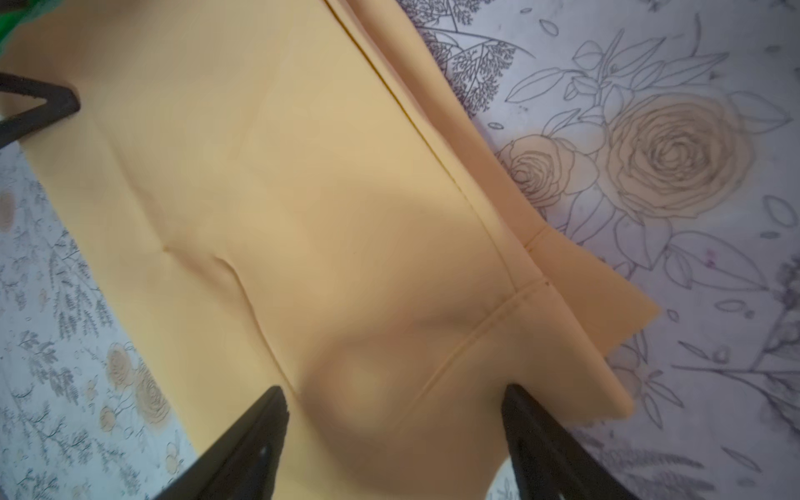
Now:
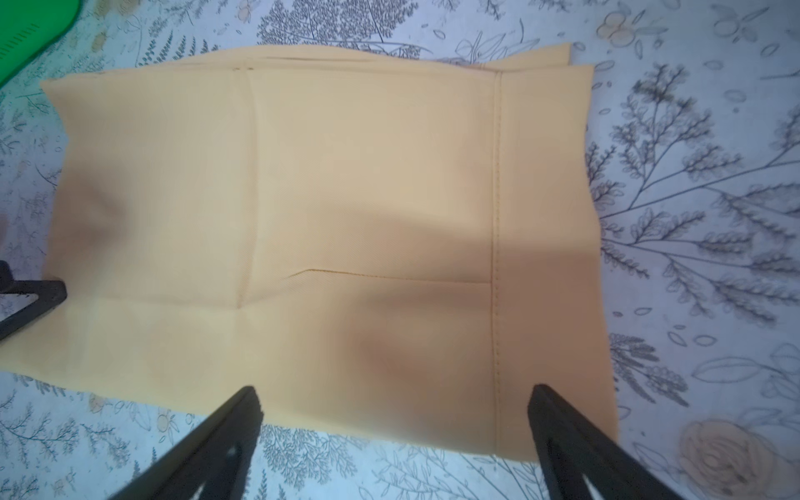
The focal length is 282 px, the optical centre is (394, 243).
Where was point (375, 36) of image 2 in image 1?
[446, 21]
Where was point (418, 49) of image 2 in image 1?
[511, 48]
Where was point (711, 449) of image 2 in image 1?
out of view
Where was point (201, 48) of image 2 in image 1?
hidden
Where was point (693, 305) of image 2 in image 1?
out of view
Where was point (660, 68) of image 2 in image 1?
out of view
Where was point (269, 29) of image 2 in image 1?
out of view
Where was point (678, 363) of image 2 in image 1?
out of view
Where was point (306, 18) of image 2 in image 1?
out of view
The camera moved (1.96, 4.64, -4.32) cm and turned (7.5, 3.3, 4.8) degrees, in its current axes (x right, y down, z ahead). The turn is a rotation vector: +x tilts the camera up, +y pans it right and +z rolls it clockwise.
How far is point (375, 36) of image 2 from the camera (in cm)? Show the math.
Match in image 1: (446, 21)
Lens distortion: small, but non-square pixels can throw off triangulation
Depth by eye ≈ 17.1 cm
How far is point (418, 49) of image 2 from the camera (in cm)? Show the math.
Match in image 1: (511, 48)
Lens distortion: small, but non-square pixels can throw off triangulation
Depth by eye ≈ 16.1 cm
